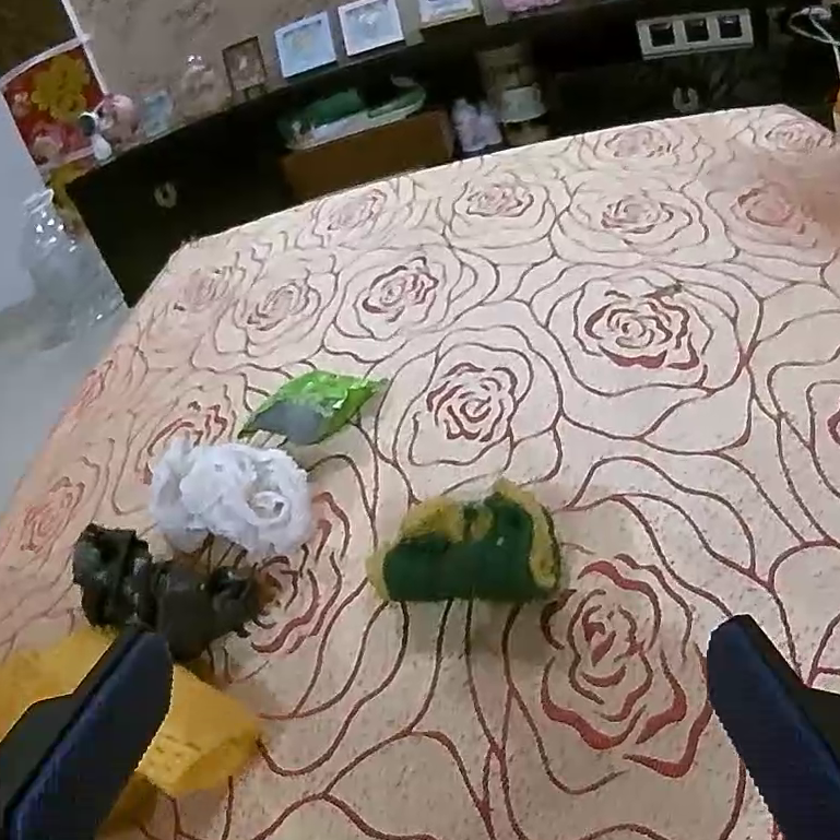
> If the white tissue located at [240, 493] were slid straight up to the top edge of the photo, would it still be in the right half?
no
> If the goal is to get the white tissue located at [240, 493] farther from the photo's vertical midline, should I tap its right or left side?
right
